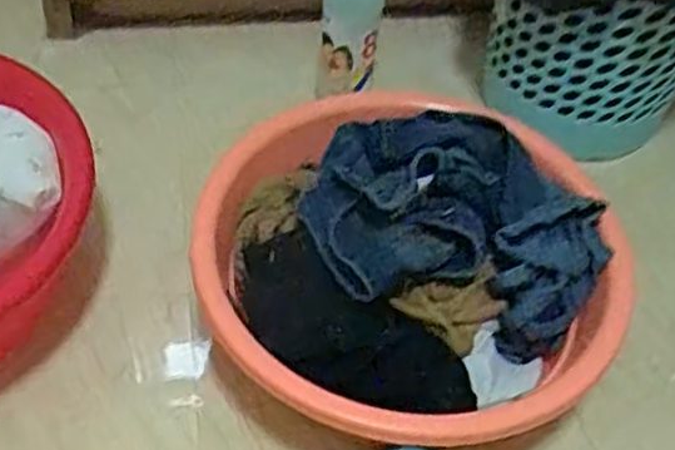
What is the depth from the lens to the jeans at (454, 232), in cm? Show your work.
Edge pixels: (320, 158), (602, 273)
Actual size across the line of sight ≈ 25.2 cm
Size in the image = √((602 - 320)² + (273 - 158)²) = 305 px
Focal length ≈ 860 px
Distance = focal length · actual size / size in the image = 860 · 25.2 / 305 = 71.1 cm
